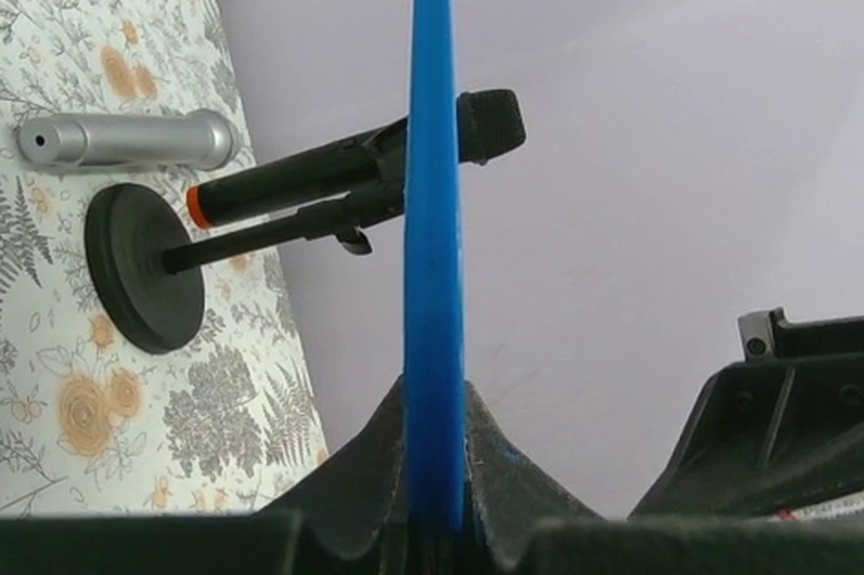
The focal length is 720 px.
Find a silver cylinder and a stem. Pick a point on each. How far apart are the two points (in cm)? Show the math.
Silver cylinder: at (132, 143), depth ≈ 45.0 cm
Stem: at (8, 241), depth ≈ 35.9 cm
Difference across the image ≈ 7.4 cm
Depth difference = 45.0 - 35.9 = 9.1 cm
Distance = √(difference across the image² + depth difference²) = √(7.4² + 9.1²) = 11.7 cm
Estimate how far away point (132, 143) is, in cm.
45.0
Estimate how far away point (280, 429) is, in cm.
64.2
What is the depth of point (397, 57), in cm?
79.0
